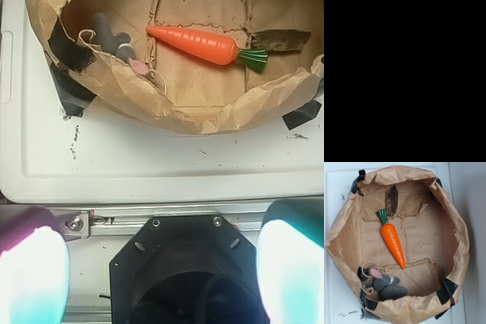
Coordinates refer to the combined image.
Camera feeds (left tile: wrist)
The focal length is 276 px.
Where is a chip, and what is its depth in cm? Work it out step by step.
Location: (279, 40)
Endpoints: (279, 29), (279, 51)
Size in pixels = 51 - 29 = 22 px
Physical size ≈ 2.2 cm
Depth = focal length × physical size / size in pixels = 276 × 2.2 / 22 = 27.6 cm
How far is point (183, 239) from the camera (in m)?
0.243
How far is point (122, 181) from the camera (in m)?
0.277
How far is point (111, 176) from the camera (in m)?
0.278
